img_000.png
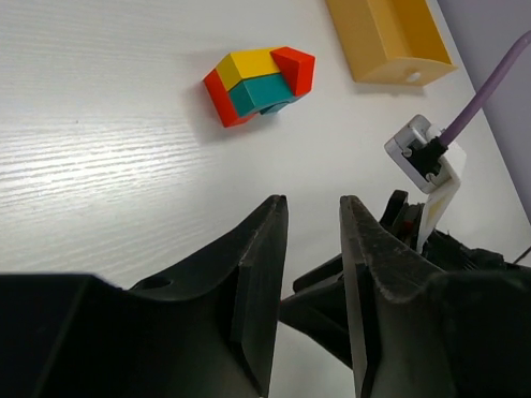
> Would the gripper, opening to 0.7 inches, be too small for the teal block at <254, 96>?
Yes.
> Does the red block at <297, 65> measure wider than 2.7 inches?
No.
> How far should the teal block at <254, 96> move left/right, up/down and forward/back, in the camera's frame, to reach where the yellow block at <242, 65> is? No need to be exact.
Left by 0 inches, up by 1 inch, forward by 0 inches.
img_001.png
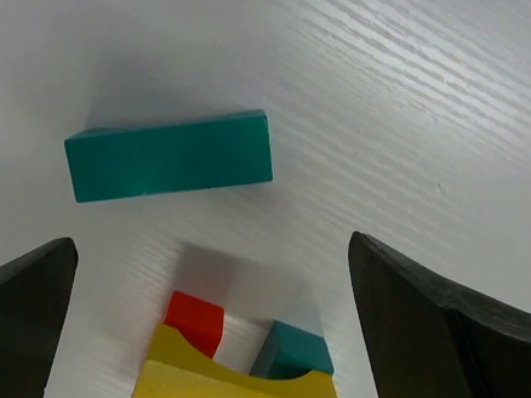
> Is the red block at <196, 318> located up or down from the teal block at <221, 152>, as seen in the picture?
Down.
